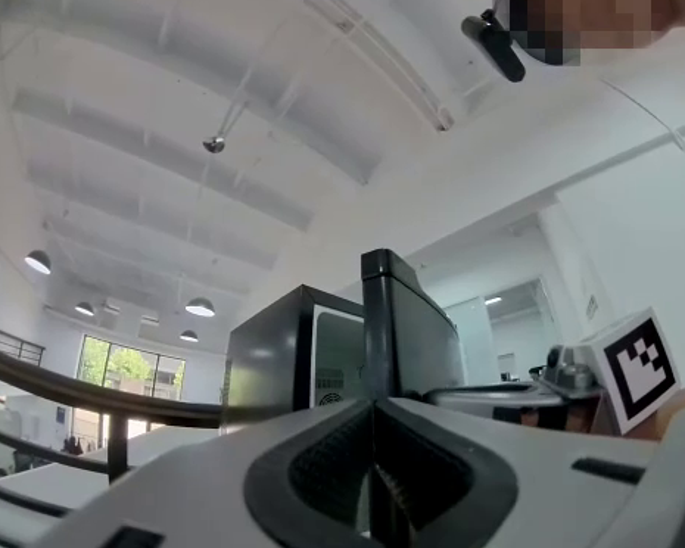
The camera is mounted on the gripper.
Tell me the distance from the viewpoint to the spot at pixel (510, 239). Use m.
=> 3.06
Let me check the distance from the spot at pixel (469, 99) to the spot at pixel (295, 224). Use m.
=> 3.15
Order the spot at pixel (209, 186) and the spot at pixel (320, 121) by distance to the camera: which is closest?
=> spot at pixel (320, 121)
How far does the spot at pixel (329, 205) lie from the point of view of this shot? Use m.
=> 3.68
i need the depth for the spot at pixel (295, 224)
Use m.
=> 3.94
